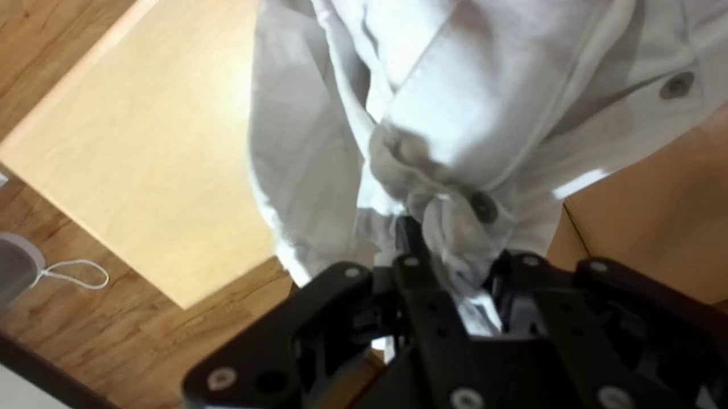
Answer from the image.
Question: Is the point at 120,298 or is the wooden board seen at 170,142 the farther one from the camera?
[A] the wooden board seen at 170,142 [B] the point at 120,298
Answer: B

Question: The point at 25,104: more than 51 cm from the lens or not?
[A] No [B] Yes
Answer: B

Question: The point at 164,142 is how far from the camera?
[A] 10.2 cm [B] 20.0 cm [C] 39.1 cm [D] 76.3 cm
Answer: D

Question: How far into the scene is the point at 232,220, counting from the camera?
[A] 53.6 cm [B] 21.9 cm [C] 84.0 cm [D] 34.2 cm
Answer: C

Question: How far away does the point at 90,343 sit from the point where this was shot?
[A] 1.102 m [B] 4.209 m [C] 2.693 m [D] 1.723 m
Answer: D

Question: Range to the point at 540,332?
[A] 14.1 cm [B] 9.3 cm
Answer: B

